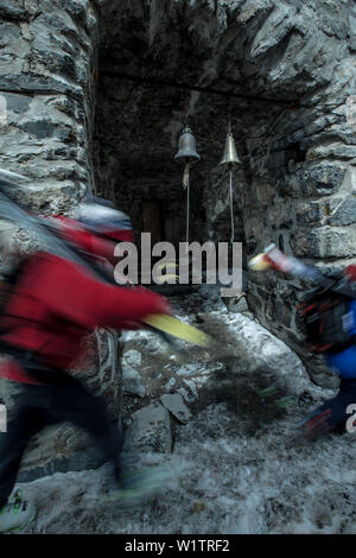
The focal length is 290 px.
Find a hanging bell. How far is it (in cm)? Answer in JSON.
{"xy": [188, 147], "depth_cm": 203.2}
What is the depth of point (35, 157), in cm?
122.7
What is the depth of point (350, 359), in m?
1.371
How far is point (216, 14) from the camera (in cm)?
151.6
